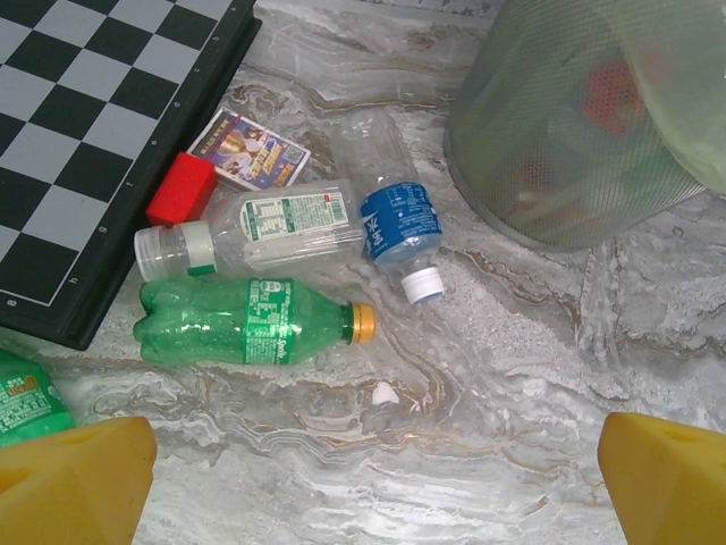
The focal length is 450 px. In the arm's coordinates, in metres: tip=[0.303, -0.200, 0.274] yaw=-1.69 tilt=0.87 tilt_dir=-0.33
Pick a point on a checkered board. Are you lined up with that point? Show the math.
Checkered board: at (67, 149)
Going straight down, the gripper lands at: (289, 455)
Error right in the image ≈ -0.180 m
Error up in the image ≈ 0.205 m
Image right, in the arm's axes = (cos(yaw), sin(yaw)) = (cos(-1.69), sin(-1.69)) = (-0.119, -0.993)
Image up, in the arm's axes = (-sin(yaw), cos(yaw)) = (0.993, -0.119)
Move = error right × image right + error up × image up = -0.180 × (-0.119, -0.993) + 0.205 × (0.993, -0.119) = (0.225, 0.154) m
Target = tip + move = (0.303, -0.200) + (0.225, 0.154) = (0.528, -0.046) m
Distance to move = √(0.225² + 0.154²) = 0.273 m
Lined up (within 0.02 m)? 0.273 ≥ 0.02, so no
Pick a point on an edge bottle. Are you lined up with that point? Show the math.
Edge bottle: at (24, 402)
Going straight down, the gripper lands at: (289, 455)
Error right in the image ≈ -0.156 m
Error up in the image ≈ 0.027 m
Image right, in the arm's axes = (cos(yaw), sin(yaw)) = (cos(-1.69), sin(-1.69)) = (-0.119, -0.993)
Image up, in the arm's axes = (-sin(yaw), cos(yaw)) = (0.993, -0.119)
Move = error right × image right + error up × image up = -0.156 × (-0.119, -0.993) + 0.027 × (0.993, -0.119) = (0.045, 0.152) m
Target = tip + move = (0.303, -0.200) + (0.045, 0.152) = (0.348, -0.048) m
Distance to move = √(0.045² + 0.152²) = 0.159 m
Lined up (within 0.02 m)? 0.159 ≥ 0.02, so no
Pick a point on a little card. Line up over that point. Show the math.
Little card: at (250, 151)
Going straight down, the gripper lands at: (289, 455)
Error right in the image ≈ -0.053 m
Error up in the image ≈ 0.240 m
Image right, in the arm's axes = (cos(yaw), sin(yaw)) = (cos(-1.69), sin(-1.69)) = (-0.119, -0.993)
Image up, in the arm's axes = (-sin(yaw), cos(yaw)) = (0.993, -0.119)
Move = error right × image right + error up × image up = -0.053 × (-0.119, -0.993) + 0.240 × (0.993, -0.119) = (0.245, 0.024) m
Target = tip + move = (0.303, -0.200) + (0.245, 0.024) = (0.548, -0.176) m
Distance to move = √(0.245² + 0.024²) = 0.246 m
Already lined up (within 0.02 m)? 0.246 ≥ 0.02, so no
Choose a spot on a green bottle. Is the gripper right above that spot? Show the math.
Green bottle: at (250, 324)
Going straight down, the gripper lands at: (289, 455)
Error right in the image ≈ -0.036 m
Error up in the image ≈ 0.078 m
Image right, in the arm's axes = (cos(yaw), sin(yaw)) = (cos(-1.69), sin(-1.69)) = (-0.119, -0.993)
Image up, in the arm's axes = (-sin(yaw), cos(yaw)) = (0.993, -0.119)
Move = error right × image right + error up × image up = -0.036 × (-0.119, -0.993) + 0.078 × (0.993, -0.119) = (0.082, 0.026) m
Target = tip + move = (0.303, -0.200) + (0.082, 0.026) = (0.385, -0.174) m
Distance to move = √(0.082² + 0.026²) = 0.086 m
Lined up (within 0.02 m)? 0.086 ≥ 0.02, so no
